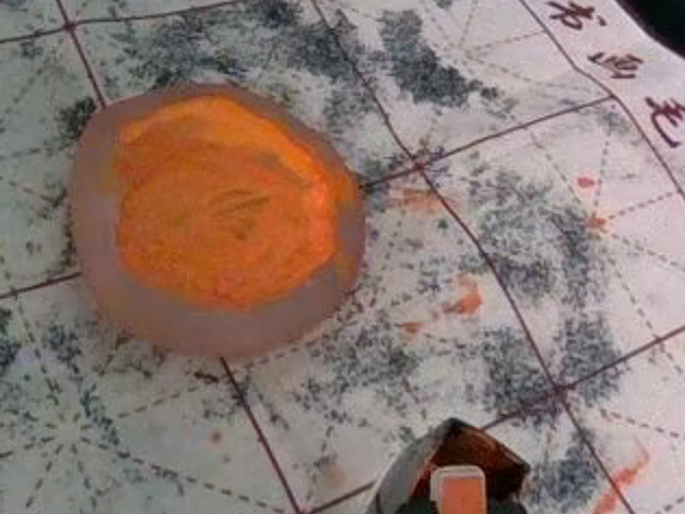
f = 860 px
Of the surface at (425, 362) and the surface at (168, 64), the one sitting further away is the surface at (168, 64).
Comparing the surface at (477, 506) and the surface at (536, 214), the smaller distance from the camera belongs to the surface at (477, 506).
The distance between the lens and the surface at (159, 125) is 29.5 centimetres.
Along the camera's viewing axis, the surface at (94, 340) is 26.7 centimetres out.
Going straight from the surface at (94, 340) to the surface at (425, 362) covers 10.3 centimetres.
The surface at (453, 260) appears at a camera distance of 30.2 centimetres.
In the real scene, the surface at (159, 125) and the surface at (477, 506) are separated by 18.8 centimetres, point to point.
